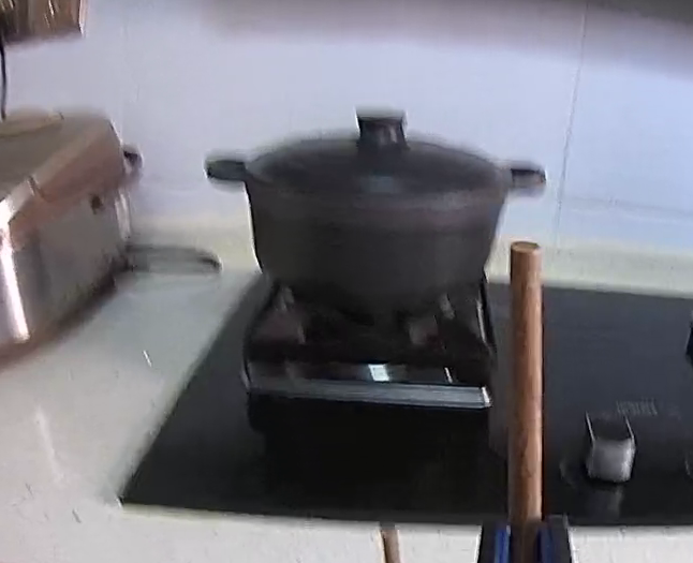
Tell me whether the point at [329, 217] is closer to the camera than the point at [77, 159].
yes
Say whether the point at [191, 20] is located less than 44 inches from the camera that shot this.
yes
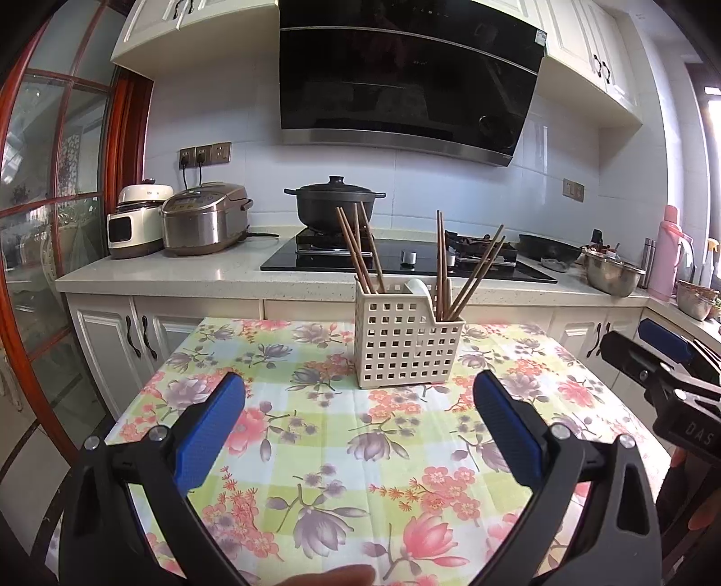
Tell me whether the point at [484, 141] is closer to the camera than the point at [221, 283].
no
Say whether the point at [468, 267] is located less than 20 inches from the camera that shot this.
no
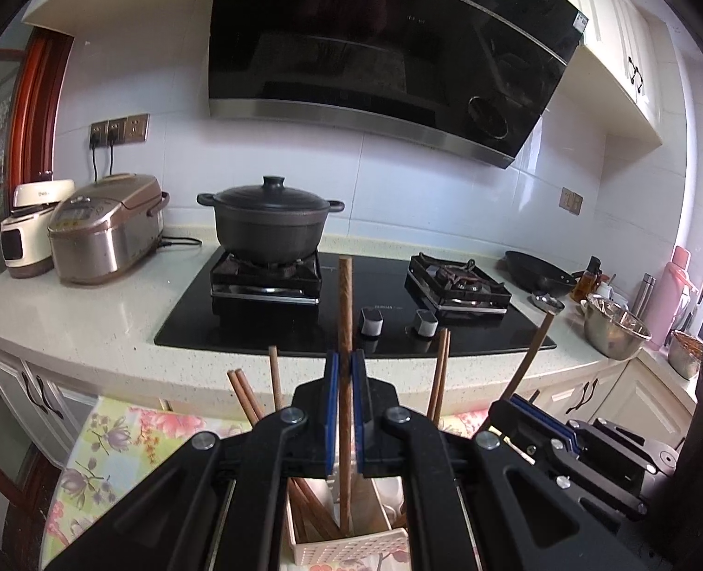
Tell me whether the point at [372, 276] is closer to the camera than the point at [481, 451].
no
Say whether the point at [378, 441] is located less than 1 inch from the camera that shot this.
no
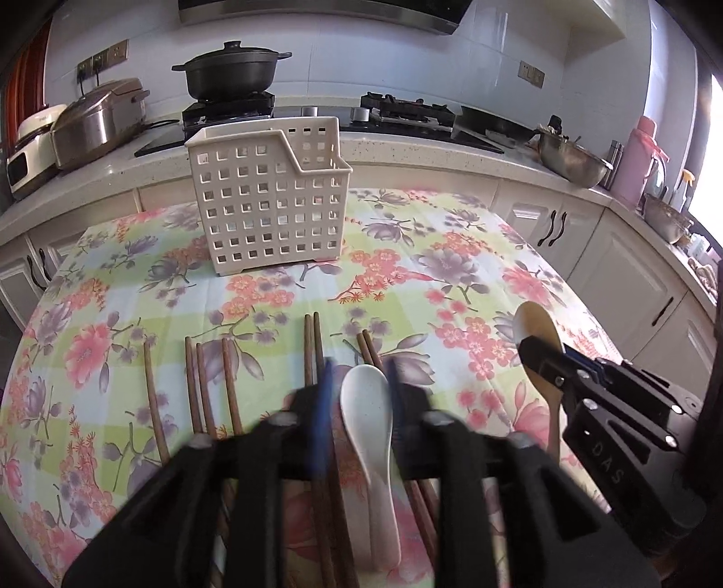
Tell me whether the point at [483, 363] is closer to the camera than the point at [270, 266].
yes
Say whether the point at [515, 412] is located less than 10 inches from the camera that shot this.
yes
